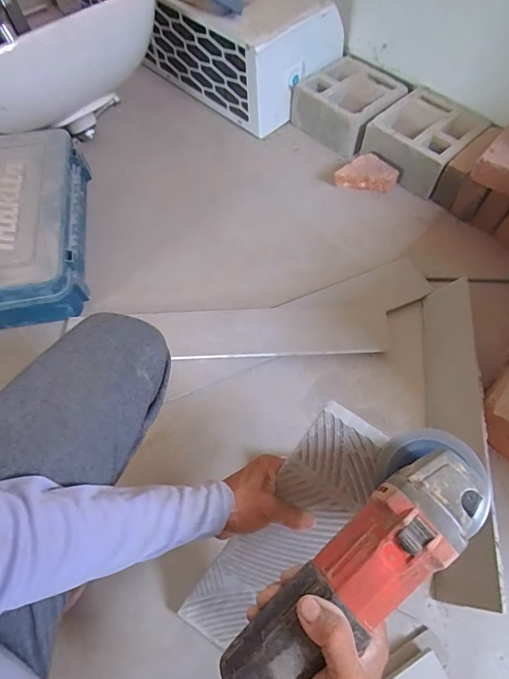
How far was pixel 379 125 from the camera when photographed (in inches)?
35.38

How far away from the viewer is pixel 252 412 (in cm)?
70.9

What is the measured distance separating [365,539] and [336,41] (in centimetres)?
114.1

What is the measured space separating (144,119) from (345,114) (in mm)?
551

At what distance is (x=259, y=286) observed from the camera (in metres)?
0.84

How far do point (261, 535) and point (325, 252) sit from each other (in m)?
0.59

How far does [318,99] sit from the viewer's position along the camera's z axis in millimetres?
984

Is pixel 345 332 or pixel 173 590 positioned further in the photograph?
pixel 345 332

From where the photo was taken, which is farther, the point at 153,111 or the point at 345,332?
the point at 153,111

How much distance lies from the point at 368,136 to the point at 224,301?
1.688 feet

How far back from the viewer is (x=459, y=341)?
2.091 ft

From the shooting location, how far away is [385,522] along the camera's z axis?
0.30 metres

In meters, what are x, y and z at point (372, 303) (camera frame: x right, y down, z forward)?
(0.227, -0.069, 0.780)

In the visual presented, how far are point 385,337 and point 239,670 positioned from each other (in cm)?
58.1

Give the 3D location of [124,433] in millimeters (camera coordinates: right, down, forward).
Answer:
(-133, 96, 416)

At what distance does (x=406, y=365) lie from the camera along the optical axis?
0.72 meters

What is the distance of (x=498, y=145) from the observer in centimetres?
76.9

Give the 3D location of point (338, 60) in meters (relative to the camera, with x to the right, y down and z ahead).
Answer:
(0.217, -0.723, 1.053)

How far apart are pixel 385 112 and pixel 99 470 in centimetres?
95.5

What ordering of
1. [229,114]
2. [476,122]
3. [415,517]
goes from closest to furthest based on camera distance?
[415,517] < [476,122] < [229,114]

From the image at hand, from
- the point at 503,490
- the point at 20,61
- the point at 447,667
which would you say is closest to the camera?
the point at 447,667

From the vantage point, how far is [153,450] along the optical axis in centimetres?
67.2

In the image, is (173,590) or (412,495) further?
(173,590)
